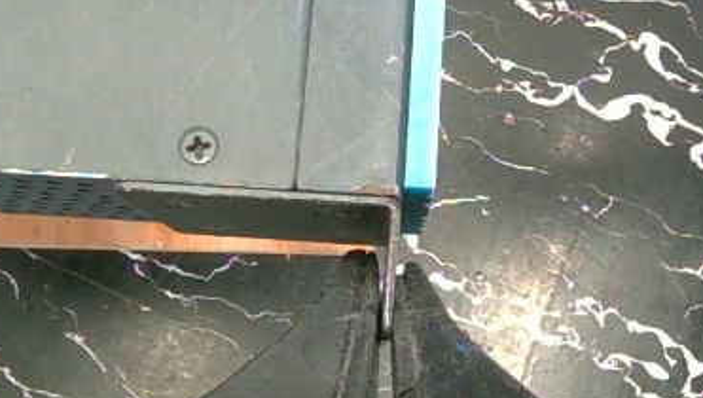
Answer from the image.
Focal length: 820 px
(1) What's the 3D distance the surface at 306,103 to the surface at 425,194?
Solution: Around 22 mm, point to point.
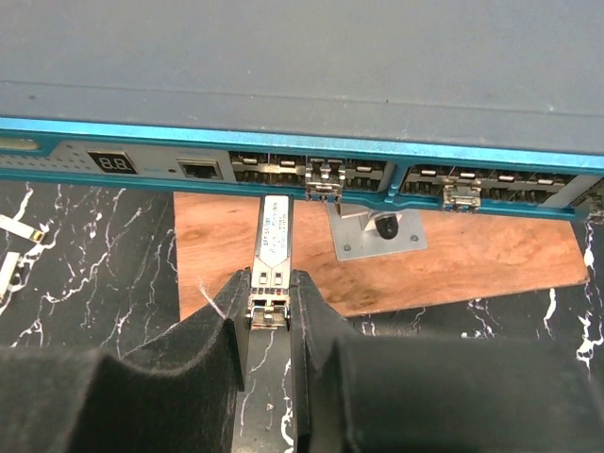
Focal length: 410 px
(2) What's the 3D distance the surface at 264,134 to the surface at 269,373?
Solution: Around 333 mm, point to point.
